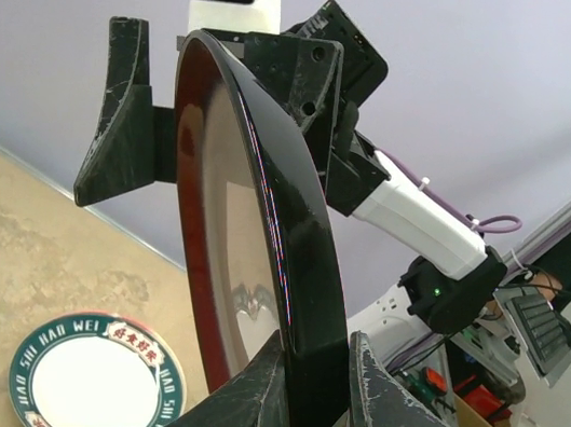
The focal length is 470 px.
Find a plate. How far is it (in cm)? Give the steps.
Location: (95, 374)
Endpoints: (10, 370), (181, 375)
Size in the image = sqrt((181 - 10)^2 + (375 - 370)^2) = 171 px
True size: about 20.0 cm
Distance = focal length * true size / size in the image = 470 * 20.0 / 171 = 55.0 cm
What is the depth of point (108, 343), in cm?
61.8
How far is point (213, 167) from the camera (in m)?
0.228
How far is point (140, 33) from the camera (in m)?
0.280
